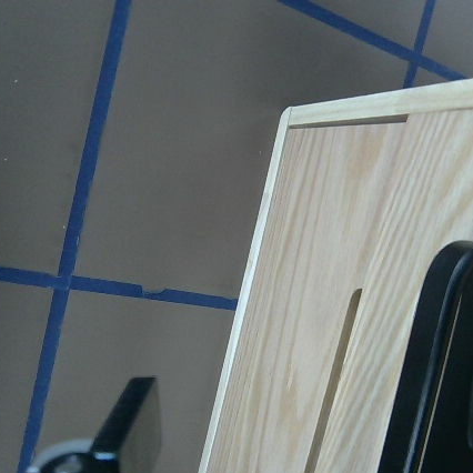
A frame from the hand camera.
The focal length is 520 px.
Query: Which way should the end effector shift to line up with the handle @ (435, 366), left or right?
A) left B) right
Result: B)
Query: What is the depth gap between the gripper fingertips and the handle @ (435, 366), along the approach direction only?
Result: 1.4 cm.
